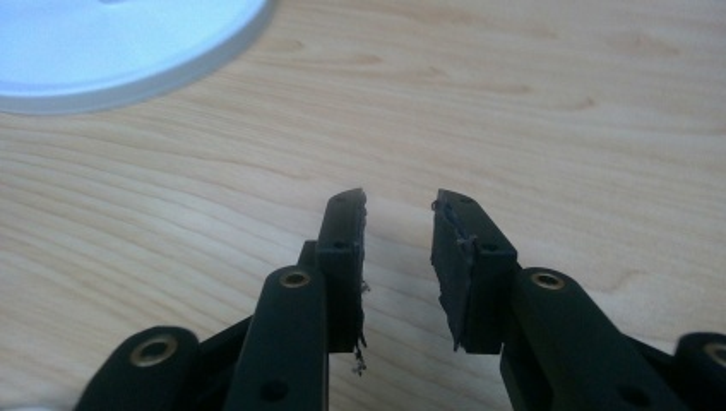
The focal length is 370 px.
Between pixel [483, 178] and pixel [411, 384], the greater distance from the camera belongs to pixel [483, 178].
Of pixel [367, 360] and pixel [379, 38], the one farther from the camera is pixel [379, 38].
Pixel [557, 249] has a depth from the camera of 147mm.
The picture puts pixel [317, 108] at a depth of 196mm.
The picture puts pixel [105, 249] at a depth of 150mm.
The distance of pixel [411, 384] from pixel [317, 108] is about 139mm.
